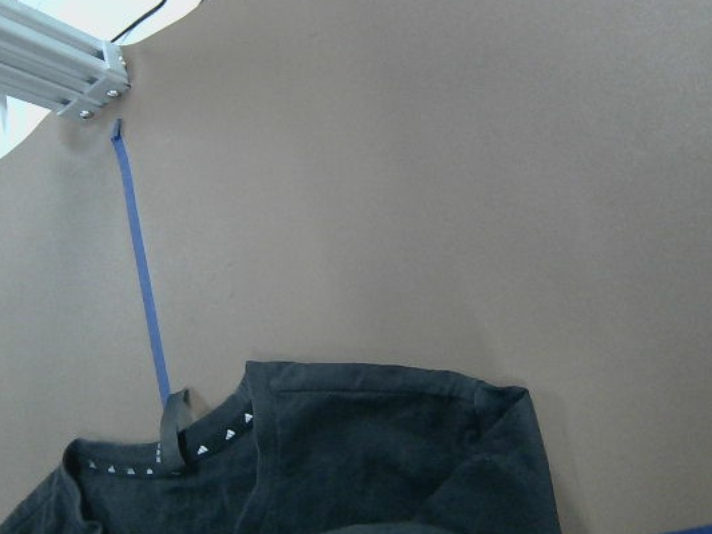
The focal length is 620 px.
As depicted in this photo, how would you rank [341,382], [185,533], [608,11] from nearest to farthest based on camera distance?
[608,11] → [341,382] → [185,533]

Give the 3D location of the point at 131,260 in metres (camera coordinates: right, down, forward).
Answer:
(-0.164, -0.004, 0.458)

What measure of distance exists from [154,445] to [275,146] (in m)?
0.215

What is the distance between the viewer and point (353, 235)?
35.8 cm

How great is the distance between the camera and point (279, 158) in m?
0.394

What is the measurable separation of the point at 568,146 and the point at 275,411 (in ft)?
0.715

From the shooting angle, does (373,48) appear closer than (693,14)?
No

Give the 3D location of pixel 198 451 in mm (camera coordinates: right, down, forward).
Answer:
(-100, 118, 399)

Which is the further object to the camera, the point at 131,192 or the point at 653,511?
the point at 131,192

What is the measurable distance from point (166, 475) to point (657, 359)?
1.019 ft

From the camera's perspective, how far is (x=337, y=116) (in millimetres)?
373

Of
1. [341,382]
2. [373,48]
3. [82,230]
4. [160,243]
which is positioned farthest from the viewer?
[82,230]

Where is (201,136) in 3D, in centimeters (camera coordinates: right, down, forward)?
(-10.8, -9.1, 43.4)

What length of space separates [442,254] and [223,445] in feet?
0.608

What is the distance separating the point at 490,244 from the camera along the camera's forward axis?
1.024 ft

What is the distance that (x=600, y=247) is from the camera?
0.284m

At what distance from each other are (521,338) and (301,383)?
0.422ft

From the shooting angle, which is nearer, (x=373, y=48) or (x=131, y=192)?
(x=373, y=48)

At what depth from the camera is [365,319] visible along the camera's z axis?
0.347 metres

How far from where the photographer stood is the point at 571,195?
29.3 cm

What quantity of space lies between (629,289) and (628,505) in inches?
3.72

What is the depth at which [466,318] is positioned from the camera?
1.034ft

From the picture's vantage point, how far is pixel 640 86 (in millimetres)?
281
